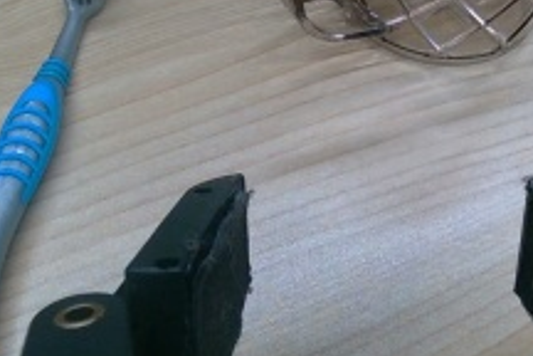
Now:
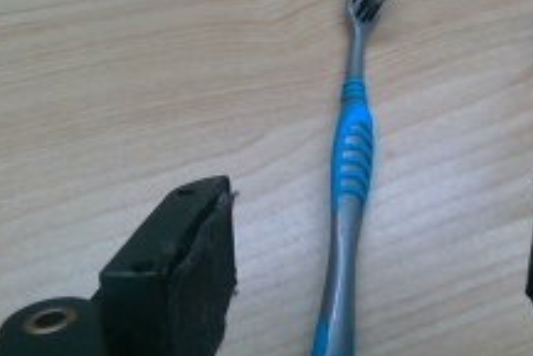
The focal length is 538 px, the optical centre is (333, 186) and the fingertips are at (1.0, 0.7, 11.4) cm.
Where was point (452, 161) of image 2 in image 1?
[159, 140]
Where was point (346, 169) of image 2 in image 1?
[9, 150]
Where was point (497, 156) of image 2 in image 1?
[209, 133]
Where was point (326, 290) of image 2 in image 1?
out of view
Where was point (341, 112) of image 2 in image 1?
[24, 92]
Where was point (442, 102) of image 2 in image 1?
[162, 81]
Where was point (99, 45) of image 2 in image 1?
out of view
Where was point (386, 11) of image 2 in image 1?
out of view
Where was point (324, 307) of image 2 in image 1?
out of view
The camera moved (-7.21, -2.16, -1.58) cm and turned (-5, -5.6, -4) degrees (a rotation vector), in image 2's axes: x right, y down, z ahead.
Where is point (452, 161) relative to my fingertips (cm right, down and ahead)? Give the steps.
Same point in image 1: (159, 140)
Lens distortion: small
Corrected for the turn = (159, 140) rotated by (5, 5.6, 4) degrees = (219, 84)
Parallax in x = 219 - 452 = -233 px
Pixels from centre = 219 - 333 = -114 px
Depth = (focal length * move right - pixels from centre * move ahead) / parallax = (538 * (-7.21) - (-114) * (-1.58)) / (-233) = (-3878.98 - 180.12) / (-233) = -4059.1 / (-233) = 17.4 cm
Right of the camera = (x - centre x) * depth / focal length = (452 - 333) * 17.4 / 538 = 3.8 cm
Down from the camera = (y - centre y) * depth / focal length = (161 - 186) * 17.4 / 538 = -0.8 cm
Offset = (right, down, depth) - fingertips = (3.8, -0.8, 17.4) - (1.0, 0.7, 11.4) = (2.8, -1.5, 6.0) cm
Between the fingers? no
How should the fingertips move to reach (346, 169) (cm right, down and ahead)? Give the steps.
Same point in image 1: (9, 150)
Lens distortion: small
Corrected for the turn = (9, 150) rotated by (5, 5.6, 4) degrees = (78, 86)
Parallax in x = 78 - 346 = -268 px
Pixels from centre = 78 - 333 = -255 px
Depth = (focal length * move right - pixels from centre * move ahead) / parallax = (538 * (-7.21) - (-255) * (-1.58)) / (-268) = (-3878.98 - 402.9) / (-268) = -4281.88 / (-268) = 16.0 cm
Right of the camera = (x - centre x) * depth / focal length = (346 - 333) * 16.0 / 538 = 0.4 cm
Down from the camera = (y - centre y) * depth / focal length = (169 - 186) * 16.0 / 538 = -0.5 cm
Offset = (right, down, depth) - fingertips = (0.4, -0.5, 16.0) - (1.0, 0.7, 11.4) = (-0.6, -1.2, 4.6) cm
Between the fingers? no
